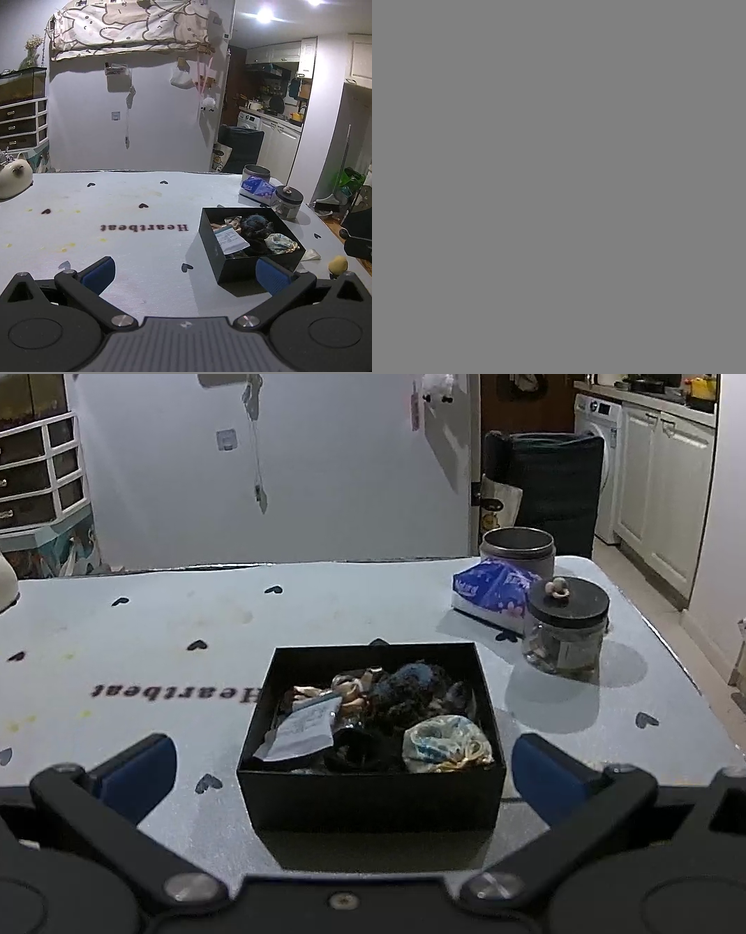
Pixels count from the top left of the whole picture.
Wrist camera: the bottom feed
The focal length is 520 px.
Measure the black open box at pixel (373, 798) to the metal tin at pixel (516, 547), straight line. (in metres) About 0.516 m, straight-line.
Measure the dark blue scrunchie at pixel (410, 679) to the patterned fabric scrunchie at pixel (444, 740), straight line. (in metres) About 0.089 m, straight-line.
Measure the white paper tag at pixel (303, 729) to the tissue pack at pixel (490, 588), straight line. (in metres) About 0.334 m, straight-line.
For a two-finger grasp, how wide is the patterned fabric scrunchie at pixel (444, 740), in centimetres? Roughly 6.6 cm.
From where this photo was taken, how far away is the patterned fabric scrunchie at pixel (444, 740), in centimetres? Depth: 38.7 cm.
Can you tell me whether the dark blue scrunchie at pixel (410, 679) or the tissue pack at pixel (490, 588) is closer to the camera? That's the dark blue scrunchie.
